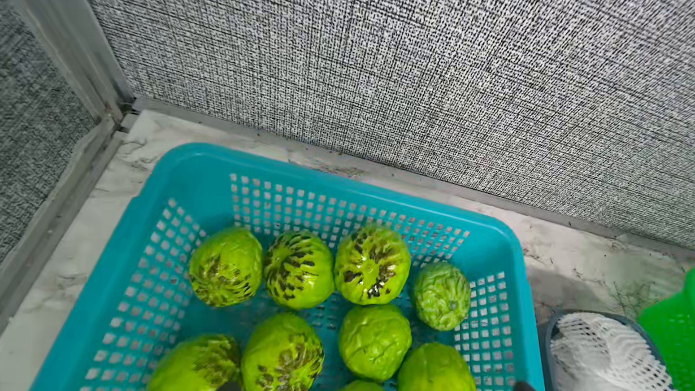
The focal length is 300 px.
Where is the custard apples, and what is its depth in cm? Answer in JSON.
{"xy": [372, 264], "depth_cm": 27.7}
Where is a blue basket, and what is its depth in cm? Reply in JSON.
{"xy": [326, 184], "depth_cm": 28.7}
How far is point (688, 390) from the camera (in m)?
0.348
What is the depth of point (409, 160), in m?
0.459
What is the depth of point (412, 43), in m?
0.319
